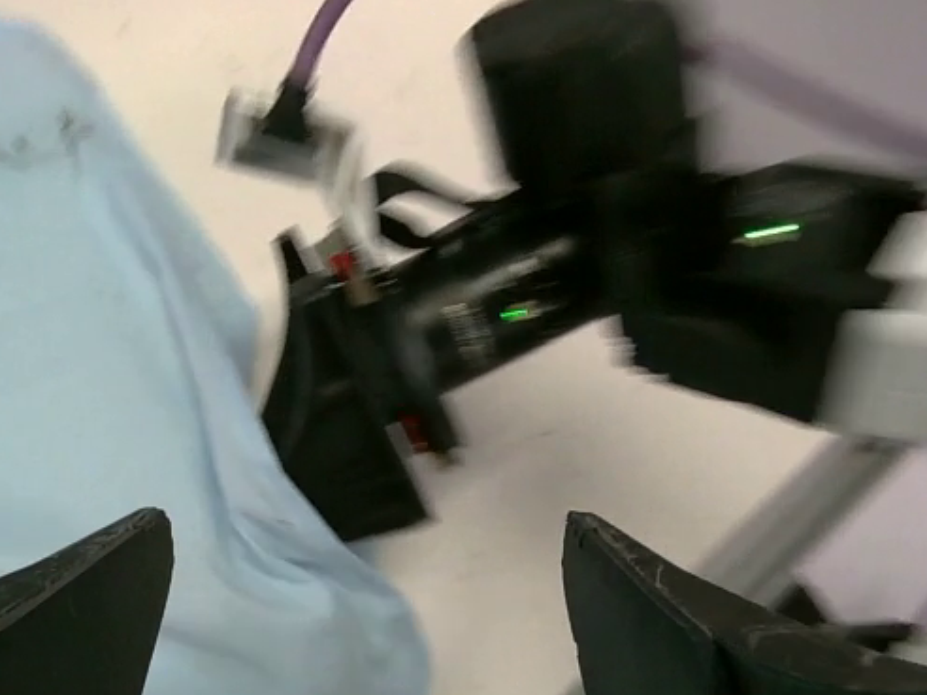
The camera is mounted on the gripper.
<question>Is the cloth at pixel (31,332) left or right of the robot hand?</question>
<answer>Horizontally, the cloth is offset from the gripper to the left.</answer>
<question>what's the forward distance to the cloth from the fingertips along the gripper's pointing direction</question>
<answer>The gripper's remaining advance to be level with the cloth is 8 inches.</answer>
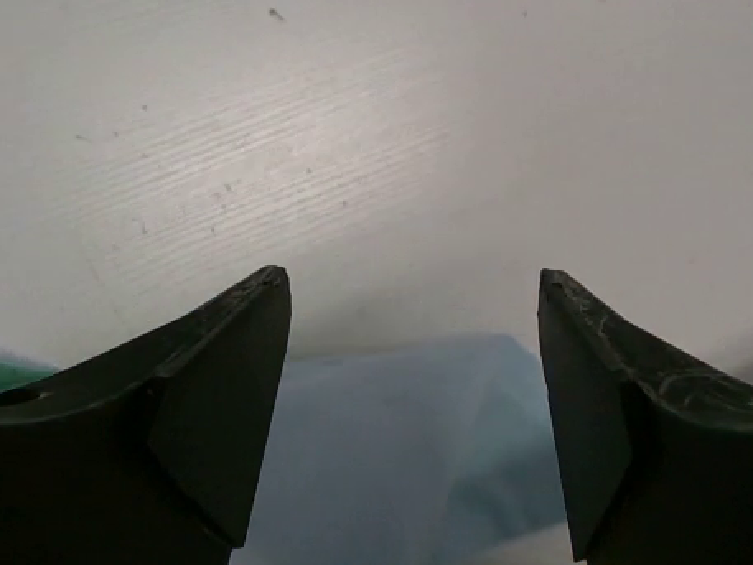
<question>Is the cloth at pixel (409,458) left or right of the robot hand?</question>
<answer>Horizontally, the cloth at pixel (409,458) is offset from the gripper to the left.</answer>
